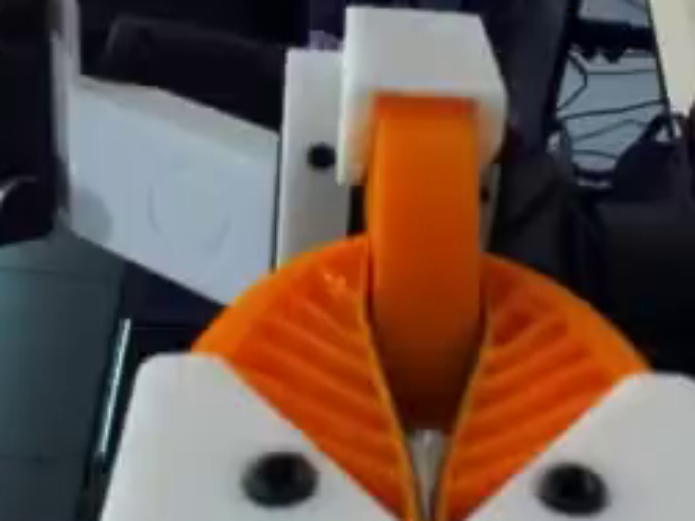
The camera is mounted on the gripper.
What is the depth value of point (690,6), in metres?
0.532 metres
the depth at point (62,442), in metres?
2.934 metres
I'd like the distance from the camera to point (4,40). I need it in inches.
12.7 inches
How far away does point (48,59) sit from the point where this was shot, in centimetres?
33.2 centimetres
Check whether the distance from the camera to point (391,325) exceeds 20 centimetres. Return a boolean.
False
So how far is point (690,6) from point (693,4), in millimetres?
5 millimetres
